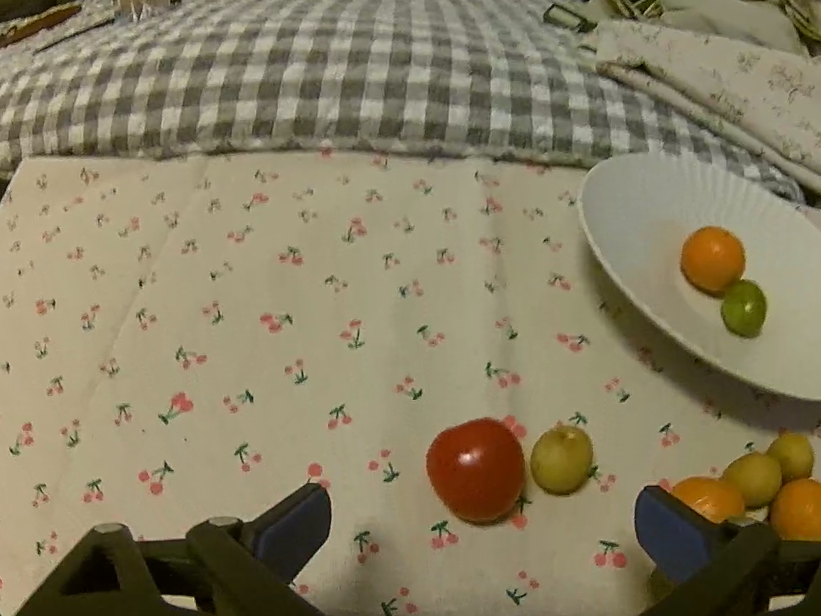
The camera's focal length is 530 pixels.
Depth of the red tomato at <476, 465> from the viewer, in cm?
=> ~19.0 centimeters
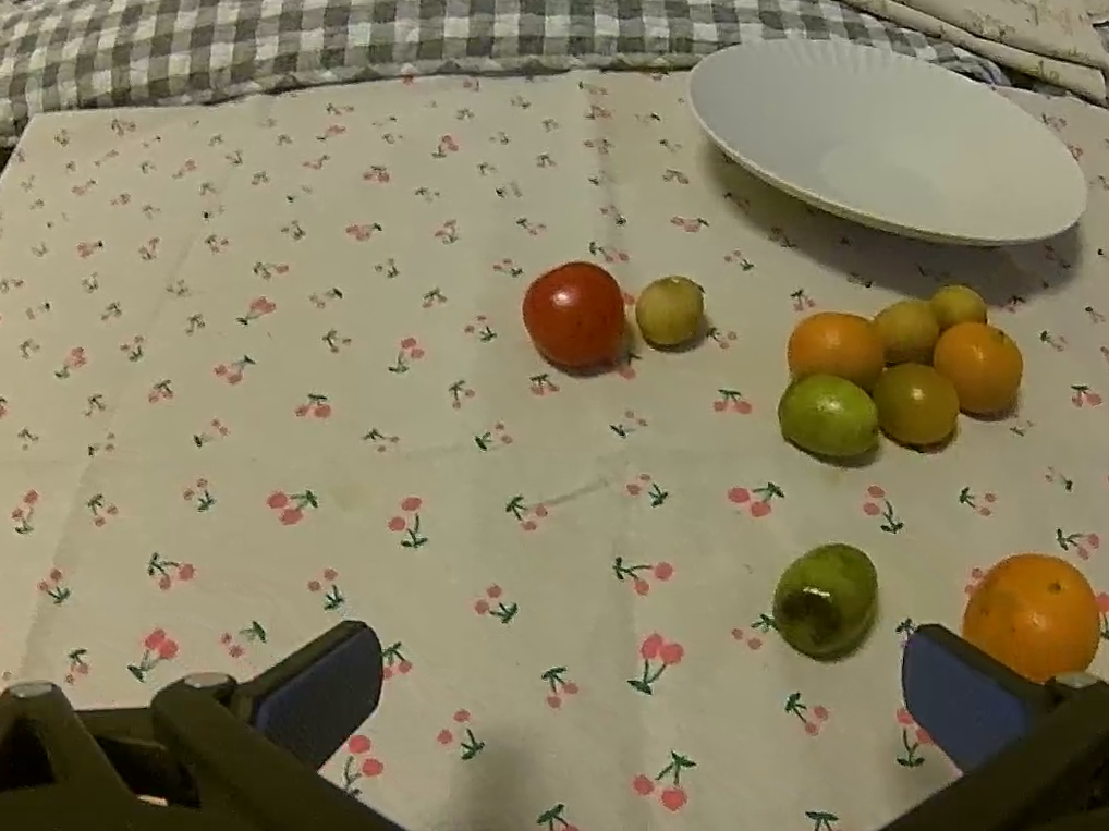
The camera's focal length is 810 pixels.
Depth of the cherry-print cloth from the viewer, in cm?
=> ~28.2 centimeters
